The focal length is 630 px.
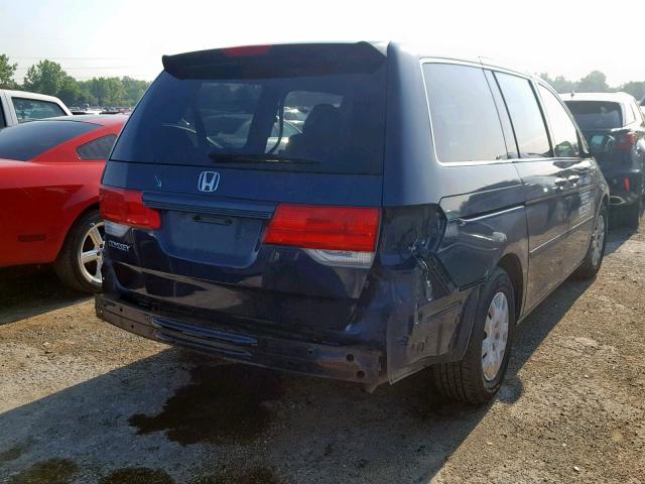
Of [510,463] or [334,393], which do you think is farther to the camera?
[334,393]

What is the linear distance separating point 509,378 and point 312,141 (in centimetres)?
211

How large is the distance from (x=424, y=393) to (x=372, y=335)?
4.20 feet

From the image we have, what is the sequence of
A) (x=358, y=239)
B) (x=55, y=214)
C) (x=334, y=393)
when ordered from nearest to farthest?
(x=358, y=239), (x=334, y=393), (x=55, y=214)

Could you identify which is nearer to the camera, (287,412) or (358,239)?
(358,239)

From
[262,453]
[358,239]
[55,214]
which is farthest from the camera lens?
[55,214]

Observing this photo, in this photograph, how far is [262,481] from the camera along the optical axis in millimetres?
2770

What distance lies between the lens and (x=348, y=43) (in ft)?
9.07

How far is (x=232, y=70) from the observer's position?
311 cm

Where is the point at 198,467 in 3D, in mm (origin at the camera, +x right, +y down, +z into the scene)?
(-566, 1024, 2865)

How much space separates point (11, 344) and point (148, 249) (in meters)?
1.98

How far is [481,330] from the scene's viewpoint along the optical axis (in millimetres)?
3191

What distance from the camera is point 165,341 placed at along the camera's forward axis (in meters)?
3.01

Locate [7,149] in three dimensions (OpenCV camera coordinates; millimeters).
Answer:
(-2658, -778, 5316)

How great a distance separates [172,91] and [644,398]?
316 centimetres

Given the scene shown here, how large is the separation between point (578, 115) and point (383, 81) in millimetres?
6597

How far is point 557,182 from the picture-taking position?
4215 millimetres

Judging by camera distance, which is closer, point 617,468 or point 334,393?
point 617,468

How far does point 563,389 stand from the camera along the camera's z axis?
12.3ft

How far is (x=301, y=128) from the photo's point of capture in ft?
9.38

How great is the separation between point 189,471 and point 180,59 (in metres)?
2.03

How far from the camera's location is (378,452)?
9.94 ft

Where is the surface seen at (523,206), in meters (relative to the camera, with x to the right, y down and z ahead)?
(1.14, -0.20, 3.59)
